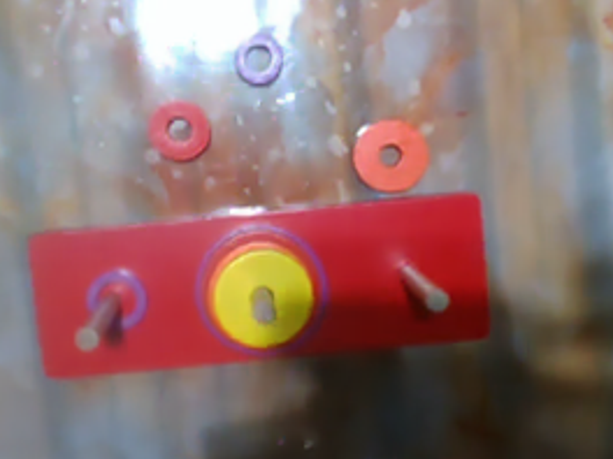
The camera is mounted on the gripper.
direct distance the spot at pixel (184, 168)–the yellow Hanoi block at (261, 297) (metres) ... 0.067
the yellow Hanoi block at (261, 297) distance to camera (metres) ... 0.387
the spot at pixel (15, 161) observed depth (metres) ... 0.415
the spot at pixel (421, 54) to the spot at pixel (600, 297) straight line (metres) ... 0.122
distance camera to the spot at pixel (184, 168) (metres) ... 0.418
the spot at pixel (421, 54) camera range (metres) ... 0.418
